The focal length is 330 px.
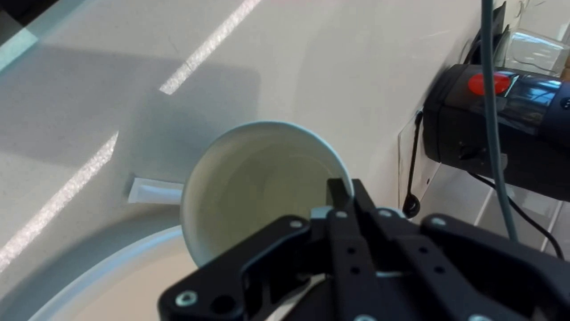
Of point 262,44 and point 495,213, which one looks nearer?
point 262,44

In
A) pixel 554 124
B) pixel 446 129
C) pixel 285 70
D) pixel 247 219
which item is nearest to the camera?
pixel 247 219

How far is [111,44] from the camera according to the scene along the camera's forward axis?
0.514 ft

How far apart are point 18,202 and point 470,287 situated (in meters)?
0.18

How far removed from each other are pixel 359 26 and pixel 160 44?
0.20 meters

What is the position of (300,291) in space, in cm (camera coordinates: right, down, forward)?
(0.5, 4.8, 12.1)

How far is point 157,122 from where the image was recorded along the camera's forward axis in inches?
7.33

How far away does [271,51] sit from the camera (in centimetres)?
23.4

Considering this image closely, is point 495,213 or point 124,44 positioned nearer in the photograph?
point 124,44

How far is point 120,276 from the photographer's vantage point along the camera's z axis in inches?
7.28

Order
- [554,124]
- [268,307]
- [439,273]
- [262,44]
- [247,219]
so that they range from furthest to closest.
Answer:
[554,124], [262,44], [247,219], [268,307], [439,273]

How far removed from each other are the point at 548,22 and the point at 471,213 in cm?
60.3

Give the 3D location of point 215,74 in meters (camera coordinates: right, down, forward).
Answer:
(-0.045, -0.056, 0.205)

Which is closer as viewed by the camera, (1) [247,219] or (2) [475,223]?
(1) [247,219]

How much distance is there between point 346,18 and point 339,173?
182 mm

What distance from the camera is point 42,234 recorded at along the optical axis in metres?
0.16

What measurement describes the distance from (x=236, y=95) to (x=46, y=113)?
0.353 feet

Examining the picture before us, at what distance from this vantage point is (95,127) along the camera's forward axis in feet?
0.53

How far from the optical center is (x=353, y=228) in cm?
11.5

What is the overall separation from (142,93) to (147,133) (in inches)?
0.87

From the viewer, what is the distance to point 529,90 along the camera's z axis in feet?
1.42

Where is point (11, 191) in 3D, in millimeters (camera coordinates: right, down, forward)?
(-122, 13, 145)

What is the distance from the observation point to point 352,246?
0.325ft
